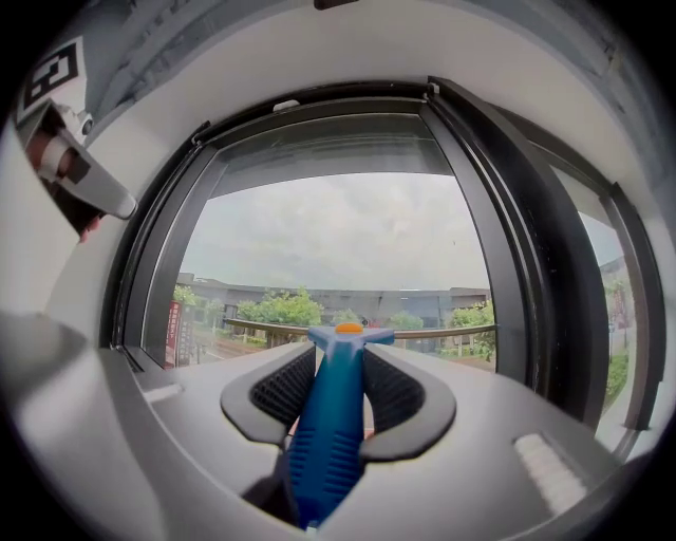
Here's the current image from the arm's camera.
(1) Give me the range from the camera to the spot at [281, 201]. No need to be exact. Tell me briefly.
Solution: The spot at [281, 201] sits 34 centimetres from the camera.
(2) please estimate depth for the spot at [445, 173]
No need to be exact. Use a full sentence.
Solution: The camera sees the spot at [445, 173] at a depth of 28 centimetres.
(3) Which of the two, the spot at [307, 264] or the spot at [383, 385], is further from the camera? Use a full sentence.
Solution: Looking at the spot at [307, 264] and the spot at [383, 385], the one further back is the spot at [307, 264].
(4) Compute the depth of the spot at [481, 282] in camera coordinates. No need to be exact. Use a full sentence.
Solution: The z-distance from the camera to the spot at [481, 282] is 20 centimetres.
